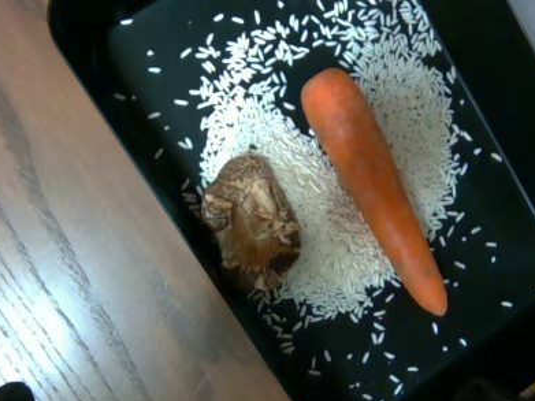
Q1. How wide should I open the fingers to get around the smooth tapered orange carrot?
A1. 2.3 cm

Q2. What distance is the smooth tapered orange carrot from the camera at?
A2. 20.9 cm

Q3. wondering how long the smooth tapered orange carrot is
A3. 13.6 cm

